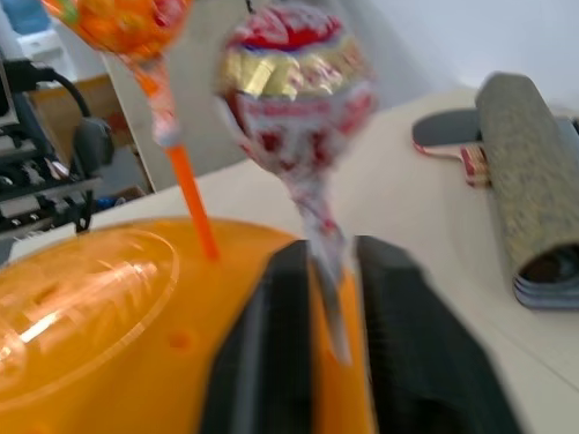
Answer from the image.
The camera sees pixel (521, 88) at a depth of 55.5 centimetres.
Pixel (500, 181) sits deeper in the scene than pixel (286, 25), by 33.5 centimetres.
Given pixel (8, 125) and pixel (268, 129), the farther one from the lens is pixel (8, 125).
